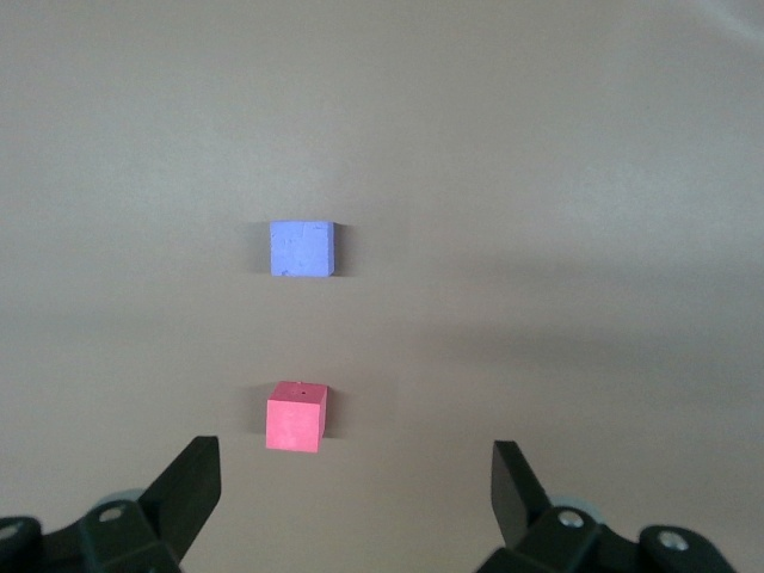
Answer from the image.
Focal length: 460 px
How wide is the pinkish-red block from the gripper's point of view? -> The pinkish-red block: about 2.5 in.
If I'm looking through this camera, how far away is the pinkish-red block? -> Depth: 20.6 in.
